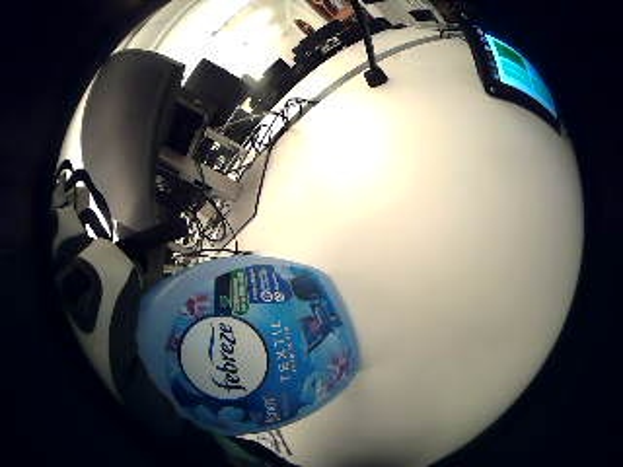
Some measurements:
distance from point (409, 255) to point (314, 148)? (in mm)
173 mm or so.

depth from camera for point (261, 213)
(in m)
It's roughly 0.221 m from the lens.

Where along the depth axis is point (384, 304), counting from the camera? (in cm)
About 7.9 cm from the camera.

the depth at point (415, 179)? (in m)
The depth is 0.087 m.

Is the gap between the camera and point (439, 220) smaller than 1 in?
no

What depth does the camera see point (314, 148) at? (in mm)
Depth: 185 mm.

